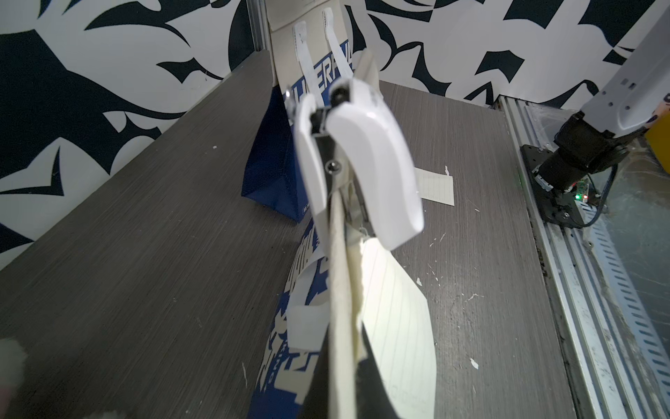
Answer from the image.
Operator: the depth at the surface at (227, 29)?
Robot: Approx. 22.7 in
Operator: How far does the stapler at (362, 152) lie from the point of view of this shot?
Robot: Approx. 2.5 in
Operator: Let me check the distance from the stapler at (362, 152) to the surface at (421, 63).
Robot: Approx. 29.0 in
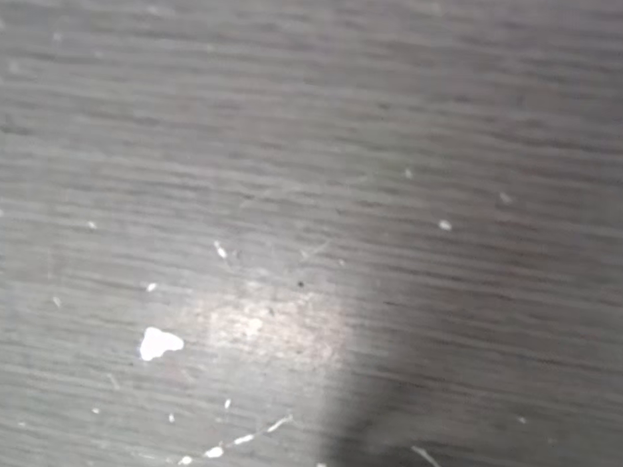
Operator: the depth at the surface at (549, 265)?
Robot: Approx. 2.9 in
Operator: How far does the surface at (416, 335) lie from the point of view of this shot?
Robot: Approx. 3.3 in
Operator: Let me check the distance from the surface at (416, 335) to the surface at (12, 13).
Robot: Approx. 3.4 in
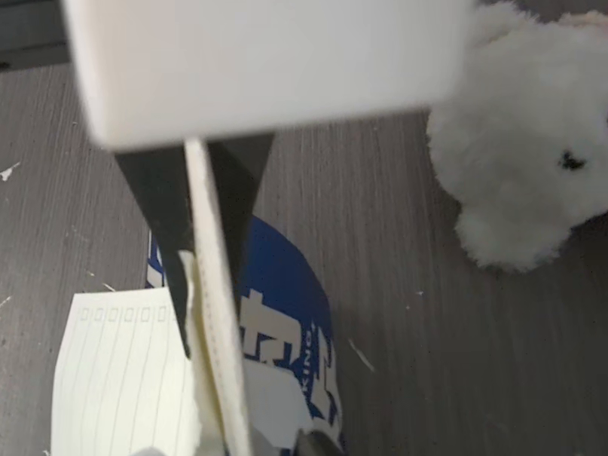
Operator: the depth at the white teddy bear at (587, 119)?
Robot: Approx. 12.6 in
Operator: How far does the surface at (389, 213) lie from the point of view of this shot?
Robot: Approx. 15.6 in
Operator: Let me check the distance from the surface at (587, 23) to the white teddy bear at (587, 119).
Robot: Approx. 2.9 in
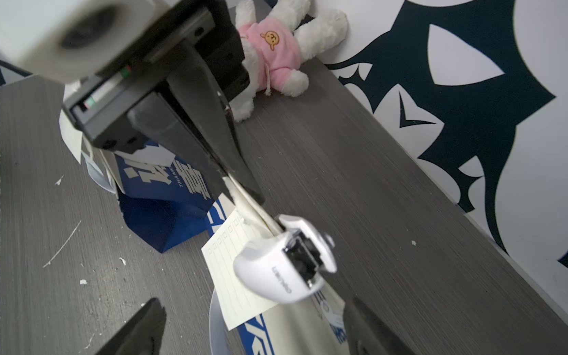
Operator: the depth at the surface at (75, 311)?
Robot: Approx. 11.8 in
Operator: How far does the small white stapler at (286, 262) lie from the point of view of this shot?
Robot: Approx. 3.4 in
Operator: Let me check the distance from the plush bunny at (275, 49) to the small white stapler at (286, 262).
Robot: Approx. 17.8 in
